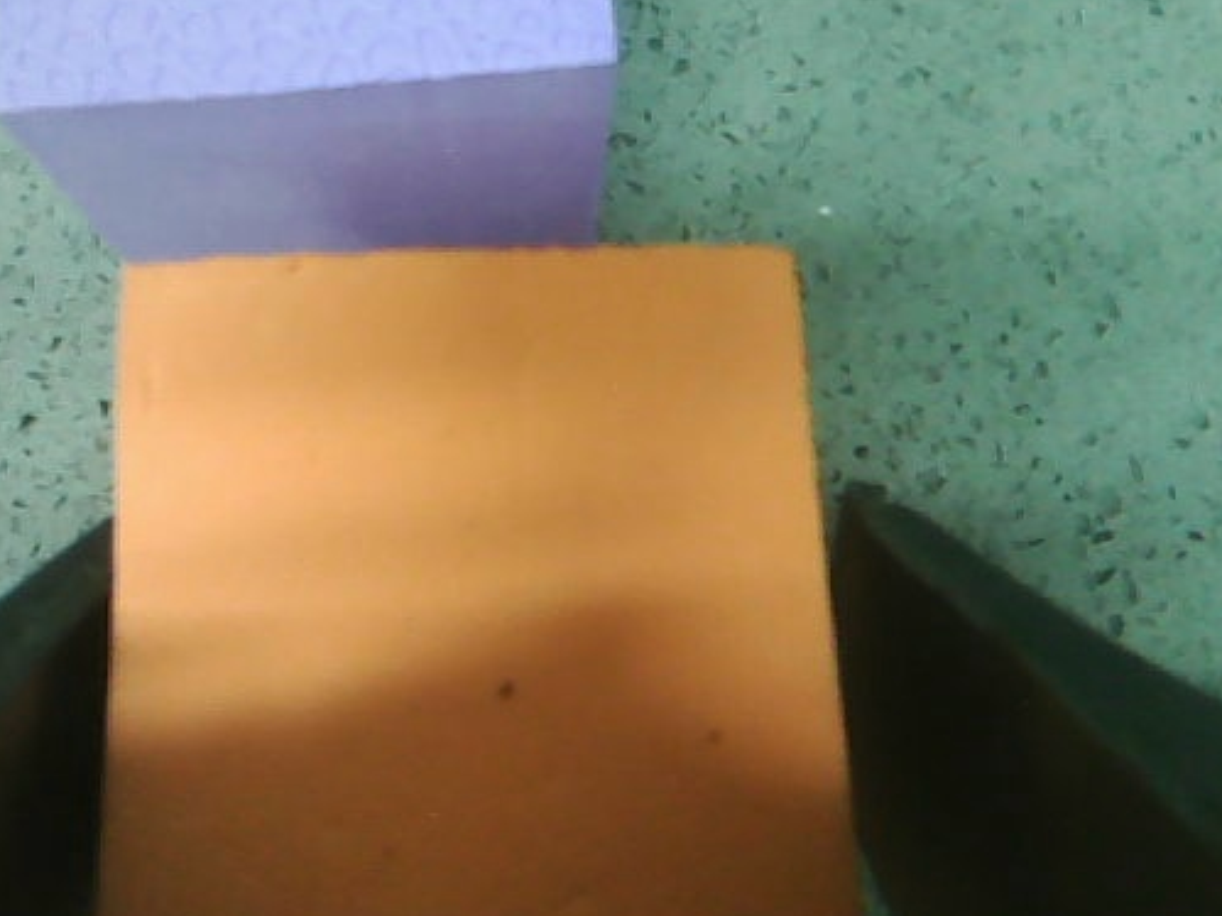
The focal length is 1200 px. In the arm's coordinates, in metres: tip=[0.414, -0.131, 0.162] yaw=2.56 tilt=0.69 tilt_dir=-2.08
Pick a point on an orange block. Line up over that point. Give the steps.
Orange block: pixel (476, 674)
Going straight down, the gripper lands at: (497, 656)
Gap right in the image ≈ -0.001 m
Gap up in the image ≈ -0.003 m
Image right, in the arm's axes = (cos(yaw), sin(yaw)) = (cos(2.56), sin(2.56)) = (-0.836, 0.549)
Image up, in the arm's axes = (-sin(yaw), cos(yaw)) = (-0.549, -0.836)
Move = gap right × image right + gap up × image up = -0.001 × (-0.836, 0.549) + (-0.003) × (-0.549, -0.836) = (0.002, 0.002) m
New position = tip + move = (0.414, -0.131) + (0.002, 0.002) = (0.416, -0.129) m
Length of the move = √(0.002² + 0.002²) = 0.003 m
Lined up to begin with (within 0.02 m)? 0.003 < 0.02, so yes
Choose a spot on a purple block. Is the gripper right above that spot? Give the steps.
Purple block: pixel (307, 8)
Going straight down, the gripper lands at: (497, 656)
Gap right in the image ≈ -0.019 m
Gap up in the image ≈ 0.057 m
Image right, in the arm's axes = (cos(yaw), sin(yaw)) = (cos(2.56), sin(2.56)) = (-0.836, 0.549)
Image up, in the arm's axes = (-sin(yaw), cos(yaw)) = (-0.549, -0.836)
Move = gap right × image right + gap up × image up = -0.019 × (-0.836, 0.549) + 0.057 × (-0.549, -0.836) = (-0.015, -0.058) m
New position = tip + move = (0.414, -0.131) + (-0.015, -0.058) = (0.399, -0.189) m
Length of the move = √((-0.015)² + (-0.058)²) = 0.060 m
Lined up (within 0.02 m)? 0.060 ≥ 0.02, so no
